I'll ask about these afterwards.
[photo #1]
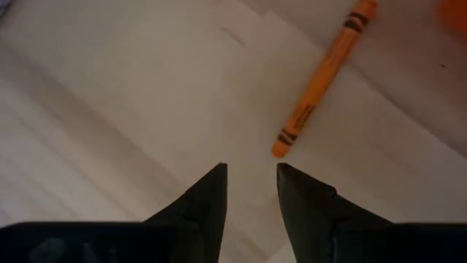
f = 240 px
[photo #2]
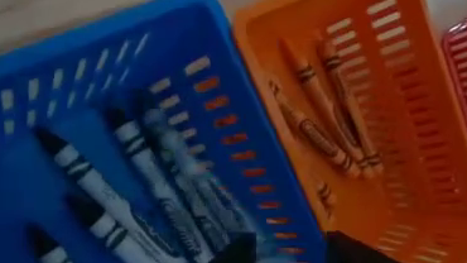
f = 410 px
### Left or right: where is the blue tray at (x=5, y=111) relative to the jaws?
left

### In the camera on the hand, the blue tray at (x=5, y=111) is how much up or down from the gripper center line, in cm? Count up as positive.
3.4

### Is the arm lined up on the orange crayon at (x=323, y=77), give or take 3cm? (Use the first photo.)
No.

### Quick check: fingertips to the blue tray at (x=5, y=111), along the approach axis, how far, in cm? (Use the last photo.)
1.6

